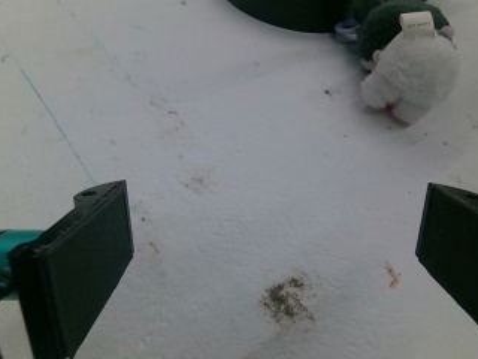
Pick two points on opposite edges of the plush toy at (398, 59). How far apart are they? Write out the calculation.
Real span ≈ 6.8 cm
Edge pixels: (361, 63), (456, 53)
Span in pixels = √((456 - 361)² + (63 - 53)²) = 96 px
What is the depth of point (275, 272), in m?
0.15
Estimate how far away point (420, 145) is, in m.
0.22
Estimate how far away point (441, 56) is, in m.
0.19
